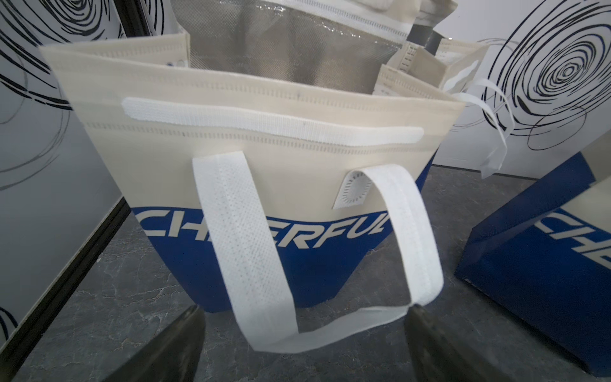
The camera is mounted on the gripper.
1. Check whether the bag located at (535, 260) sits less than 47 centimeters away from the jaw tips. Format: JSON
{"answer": true}
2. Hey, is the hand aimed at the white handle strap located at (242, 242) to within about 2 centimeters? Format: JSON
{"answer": false}
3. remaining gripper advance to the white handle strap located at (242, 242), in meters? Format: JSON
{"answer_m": 0.013}
